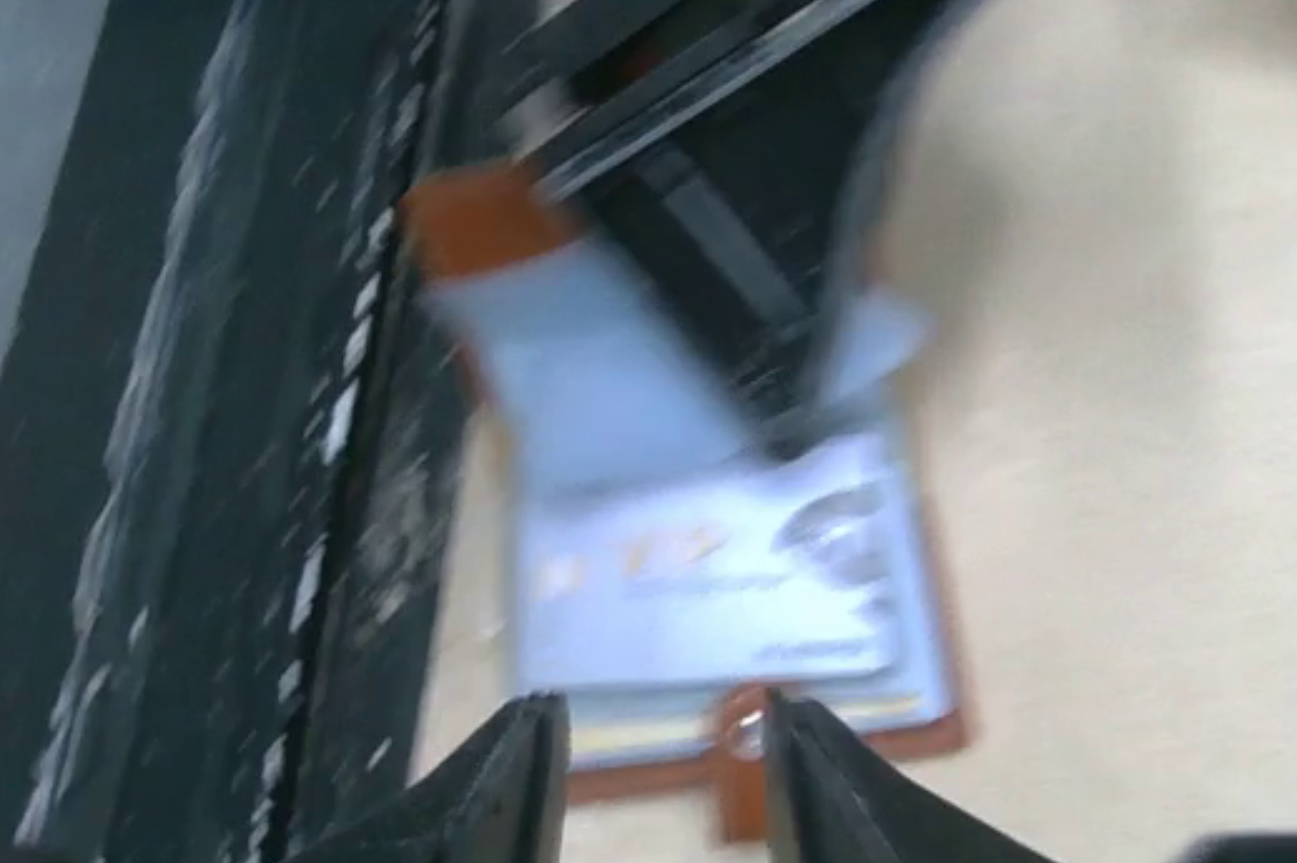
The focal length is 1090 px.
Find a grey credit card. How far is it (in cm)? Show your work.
Location: (708, 578)
Endpoints: (516, 591), (897, 549)
Size in the image = √((897 - 516)² + (591 - 549)²) = 383 px
Actual size ≈ 9.6 cm
Depth = focal length × actual size / size in the image = 1090 × 9.6 / 383 = 27.3 cm
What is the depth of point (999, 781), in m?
0.243
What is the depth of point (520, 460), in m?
0.279
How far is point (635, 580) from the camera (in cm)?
26.8
